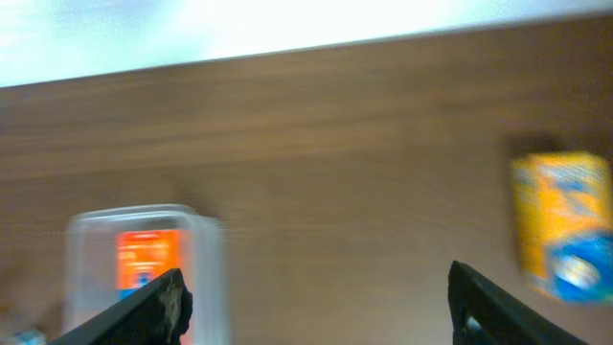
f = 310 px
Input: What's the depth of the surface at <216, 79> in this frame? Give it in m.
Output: roughly 0.444 m
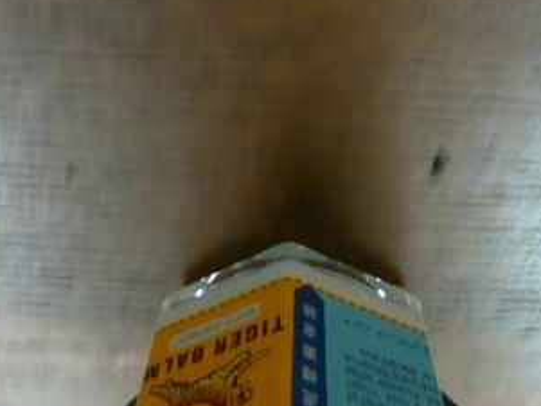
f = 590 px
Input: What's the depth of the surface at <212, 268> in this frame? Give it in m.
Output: roughly 0.090 m
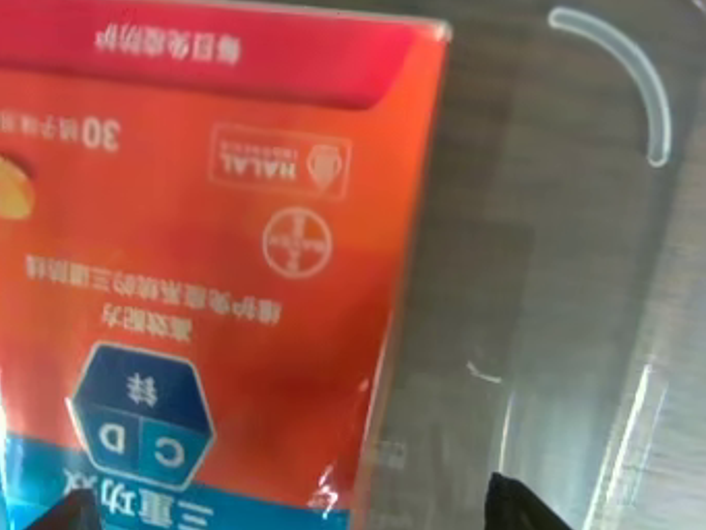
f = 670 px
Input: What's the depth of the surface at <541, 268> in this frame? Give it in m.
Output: roughly 0.133 m
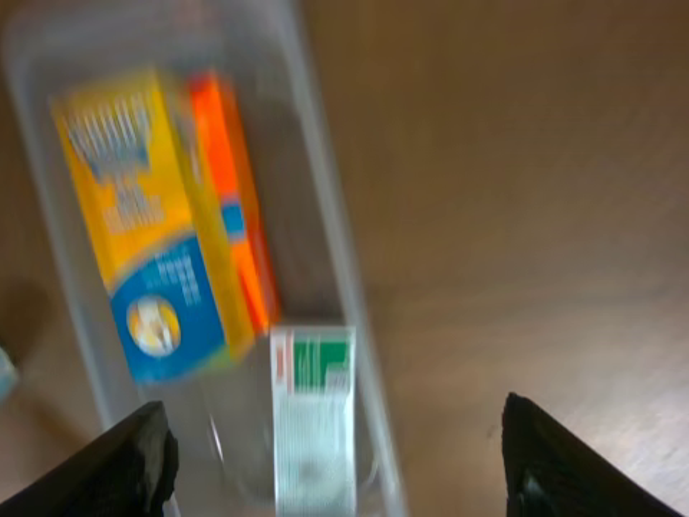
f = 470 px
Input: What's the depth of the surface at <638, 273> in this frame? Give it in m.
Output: roughly 0.297 m
